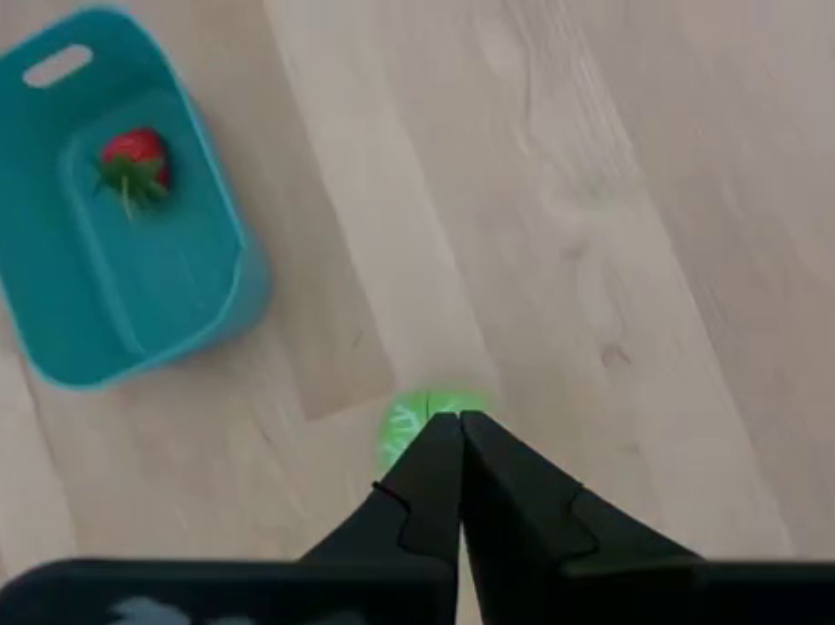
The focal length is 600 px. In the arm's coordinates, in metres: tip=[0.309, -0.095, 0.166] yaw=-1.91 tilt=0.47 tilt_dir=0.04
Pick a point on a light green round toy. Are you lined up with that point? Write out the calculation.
Light green round toy: at (405, 414)
Going straight down, the gripper lands at: (490, 402)
Error right in the picture ≈ -0.035 m
Error up in the picture ≈ -0.004 m
Picture right, in the arm's axes = (cos(yaw), sin(yaw)) = (cos(-1.91), sin(-1.91)) = (-0.333, -0.943)
Picture up, in the arm's axes = (-sin(yaw), cos(yaw)) = (0.943, -0.333)
Move = error right * picture right + error up * picture up = -0.035 * (-0.333, -0.943) + (-0.004) * (0.943, -0.333) = (0.008, 0.034) m
New position = tip + move = (0.309, -0.095) + (0.008, 0.034) = (0.317, -0.061) m
Distance to move = sqrt(0.008^2 + 0.034^2) = 0.035 m
Lined up (within 0.02 m)? 0.035 >= 0.02, so no
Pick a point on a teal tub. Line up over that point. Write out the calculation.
Teal tub: at (135, 291)
Going straight down, the gripper lands at: (490, 402)
Error right in the picture ≈ -0.188 m
Error up in the picture ≈ 0.057 m
Picture right, in the arm's axes = (cos(yaw), sin(yaw)) = (cos(-1.91), sin(-1.91)) = (-0.333, -0.943)
Picture up, in the arm's axes = (-sin(yaw), cos(yaw)) = (0.943, -0.333)
Move = error right * picture right + error up * picture up = -0.188 * (-0.333, -0.943) + 0.057 * (0.943, -0.333) = (0.116, 0.158) m
New position = tip + move = (0.309, -0.095) + (0.116, 0.158) = (0.425, 0.063) m
Distance to move = sqrt(0.116^2 + 0.158^2) = 0.196 m
Lined up before moving (within 0.02 m)? 0.196 >= 0.02, so no
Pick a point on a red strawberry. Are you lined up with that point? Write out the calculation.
Red strawberry: at (131, 168)
Going straight down, the gripper lands at: (490, 402)
Error right in the picture ≈ -0.174 m
Error up in the picture ≈ 0.115 m
Picture right, in the arm's axes = (cos(yaw), sin(yaw)) = (cos(-1.91), sin(-1.91)) = (-0.333, -0.943)
Picture up, in the arm's axes = (-sin(yaw), cos(yaw)) = (0.943, -0.333)
Move = error right * picture right + error up * picture up = -0.174 * (-0.333, -0.943) + 0.115 * (0.943, -0.333) = (0.166, 0.126) m
New position = tip + move = (0.309, -0.095) + (0.166, 0.126) = (0.475, 0.031) m
Distance to move = sqrt(0.166^2 + 0.126^2) = 0.208 m
Lined up (within 0.02 m)? 0.208 >= 0.02, so no
